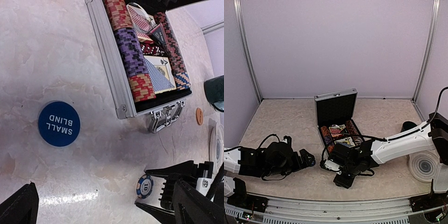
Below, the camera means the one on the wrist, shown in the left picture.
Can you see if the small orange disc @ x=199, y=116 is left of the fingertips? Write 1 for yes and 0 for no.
0
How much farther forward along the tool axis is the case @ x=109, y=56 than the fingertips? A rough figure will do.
16 centimeters
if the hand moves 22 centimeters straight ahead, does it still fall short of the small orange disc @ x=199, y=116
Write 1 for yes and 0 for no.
1
